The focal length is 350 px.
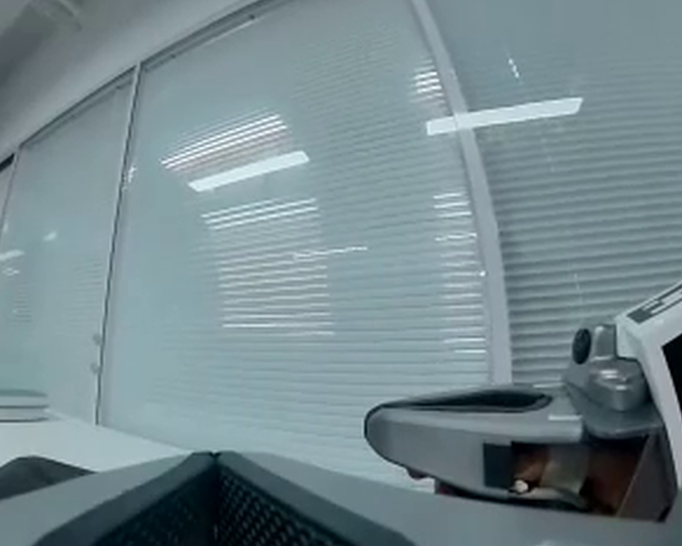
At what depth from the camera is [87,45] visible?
1.538 metres

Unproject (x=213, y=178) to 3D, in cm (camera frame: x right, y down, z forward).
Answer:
(-37.2, -29.5, 100.4)

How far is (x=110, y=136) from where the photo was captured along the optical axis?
4.033ft

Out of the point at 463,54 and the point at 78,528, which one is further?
the point at 463,54

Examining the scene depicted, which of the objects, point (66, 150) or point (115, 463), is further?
point (66, 150)

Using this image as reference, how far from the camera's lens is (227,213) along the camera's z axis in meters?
0.956

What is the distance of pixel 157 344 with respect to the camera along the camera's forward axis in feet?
2.974

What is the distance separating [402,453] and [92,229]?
1369 mm

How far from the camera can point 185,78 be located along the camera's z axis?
116.8cm

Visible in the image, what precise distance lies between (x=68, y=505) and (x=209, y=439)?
874 mm

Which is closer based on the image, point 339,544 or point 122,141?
point 339,544

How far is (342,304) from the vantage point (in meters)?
0.817

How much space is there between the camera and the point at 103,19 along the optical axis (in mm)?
1564

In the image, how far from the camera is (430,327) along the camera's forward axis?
76.3 centimetres

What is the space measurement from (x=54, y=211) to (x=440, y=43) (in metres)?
1.628

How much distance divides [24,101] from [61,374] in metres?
2.141

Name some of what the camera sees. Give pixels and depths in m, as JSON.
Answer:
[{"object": "bag", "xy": [1, 481], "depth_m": 0.223}]

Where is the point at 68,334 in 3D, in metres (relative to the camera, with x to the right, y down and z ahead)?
(-0.969, 0.230, 1.005)
